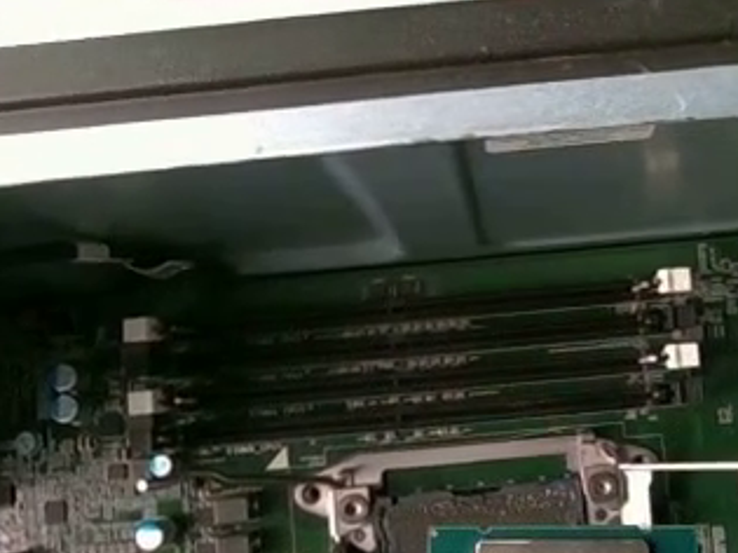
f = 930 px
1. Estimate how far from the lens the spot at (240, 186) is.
18.4cm, roughly.
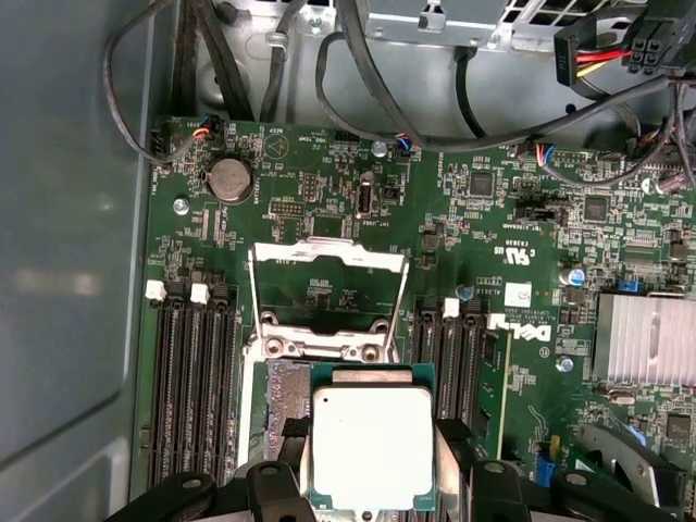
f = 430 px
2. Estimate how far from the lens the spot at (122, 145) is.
18.6cm, roughly.
